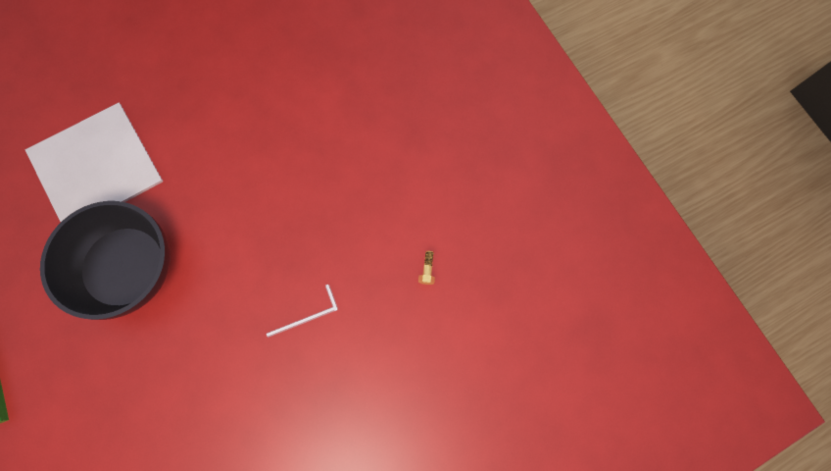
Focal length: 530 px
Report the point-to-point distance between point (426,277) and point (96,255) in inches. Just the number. 11.5
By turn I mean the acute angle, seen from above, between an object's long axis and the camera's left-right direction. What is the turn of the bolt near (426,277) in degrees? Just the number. 83
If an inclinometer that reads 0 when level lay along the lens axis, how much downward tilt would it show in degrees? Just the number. 75
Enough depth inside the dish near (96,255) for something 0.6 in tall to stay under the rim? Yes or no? Yes
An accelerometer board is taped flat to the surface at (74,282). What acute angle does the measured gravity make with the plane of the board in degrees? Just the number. 36
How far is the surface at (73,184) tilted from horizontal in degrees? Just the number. 0
